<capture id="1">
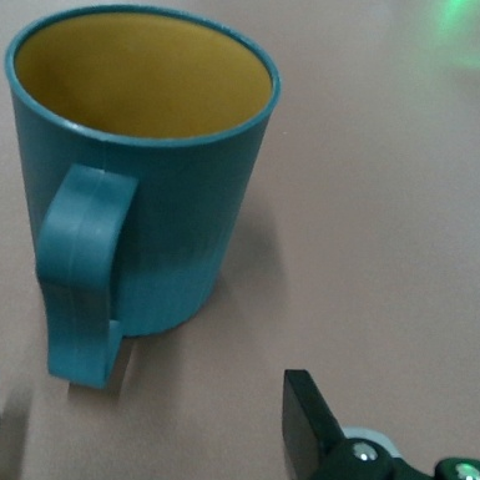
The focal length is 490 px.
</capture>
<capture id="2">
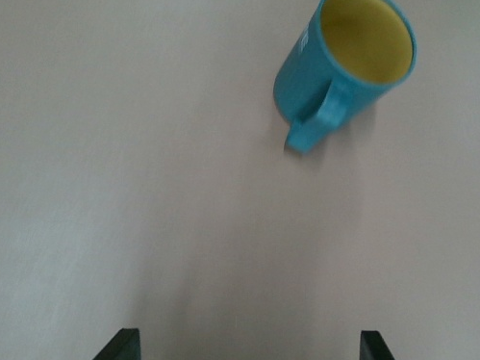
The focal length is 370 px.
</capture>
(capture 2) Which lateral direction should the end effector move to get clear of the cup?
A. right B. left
B. left
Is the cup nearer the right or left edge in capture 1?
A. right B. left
B. left
